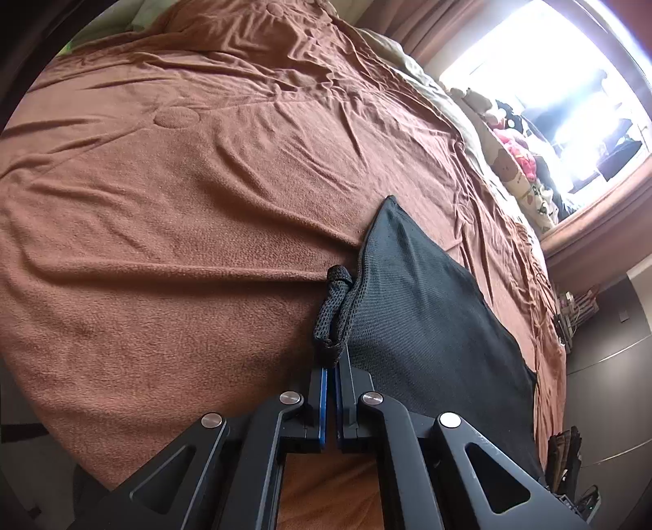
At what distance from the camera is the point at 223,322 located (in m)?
0.144

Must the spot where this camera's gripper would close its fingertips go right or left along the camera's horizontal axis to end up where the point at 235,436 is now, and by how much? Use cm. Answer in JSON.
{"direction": "left", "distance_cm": 2.8}

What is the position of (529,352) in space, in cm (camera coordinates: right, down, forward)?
(48.6, 16.6, 43.5)

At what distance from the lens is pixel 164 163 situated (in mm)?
165

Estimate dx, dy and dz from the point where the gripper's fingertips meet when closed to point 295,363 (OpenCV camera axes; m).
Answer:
(-0.020, 0.019, 0.028)

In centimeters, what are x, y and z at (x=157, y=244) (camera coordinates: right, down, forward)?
(-11.4, -2.6, 14.0)

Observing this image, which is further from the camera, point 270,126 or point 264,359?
point 270,126

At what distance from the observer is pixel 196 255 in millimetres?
153

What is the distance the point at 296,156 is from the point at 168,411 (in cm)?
26.6

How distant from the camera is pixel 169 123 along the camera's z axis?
0.592 ft

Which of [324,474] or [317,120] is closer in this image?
[324,474]

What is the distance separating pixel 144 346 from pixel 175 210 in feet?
0.336

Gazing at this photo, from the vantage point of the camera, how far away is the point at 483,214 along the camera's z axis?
52.5cm

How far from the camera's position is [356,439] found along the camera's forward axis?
0.065 meters

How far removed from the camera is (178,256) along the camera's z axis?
146 mm

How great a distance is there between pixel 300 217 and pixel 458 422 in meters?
0.185

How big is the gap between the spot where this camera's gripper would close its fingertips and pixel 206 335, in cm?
7.1

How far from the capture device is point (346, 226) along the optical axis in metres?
0.247

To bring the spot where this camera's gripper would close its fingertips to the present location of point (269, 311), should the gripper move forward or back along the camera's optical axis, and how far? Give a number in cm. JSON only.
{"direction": "forward", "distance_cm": 3.4}

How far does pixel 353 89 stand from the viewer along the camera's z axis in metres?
0.446

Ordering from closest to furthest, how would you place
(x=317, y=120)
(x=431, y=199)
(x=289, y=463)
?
(x=289, y=463)
(x=317, y=120)
(x=431, y=199)

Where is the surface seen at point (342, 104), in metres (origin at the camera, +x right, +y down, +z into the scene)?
(0.032, -0.355, 0.405)

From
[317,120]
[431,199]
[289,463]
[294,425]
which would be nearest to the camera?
[294,425]

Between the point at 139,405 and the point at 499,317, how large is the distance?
51.4 centimetres

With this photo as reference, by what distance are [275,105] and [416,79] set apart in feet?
2.925

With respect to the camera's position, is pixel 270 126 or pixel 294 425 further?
pixel 270 126

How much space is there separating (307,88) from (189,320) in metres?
0.463
